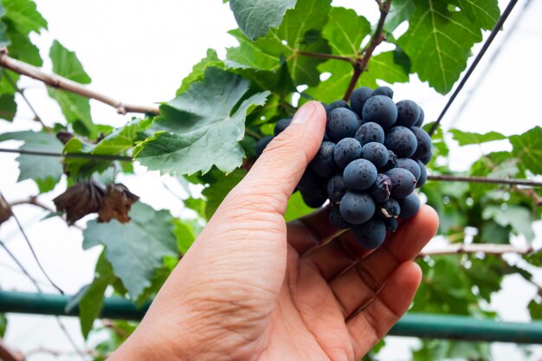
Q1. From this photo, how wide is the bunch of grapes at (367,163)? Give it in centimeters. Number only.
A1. 9.5

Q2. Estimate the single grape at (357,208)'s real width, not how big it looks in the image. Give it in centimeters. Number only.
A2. 2.1

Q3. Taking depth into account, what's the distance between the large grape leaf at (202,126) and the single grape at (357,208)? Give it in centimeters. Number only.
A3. 12.4

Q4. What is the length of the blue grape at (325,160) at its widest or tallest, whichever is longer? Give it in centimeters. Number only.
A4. 2.1

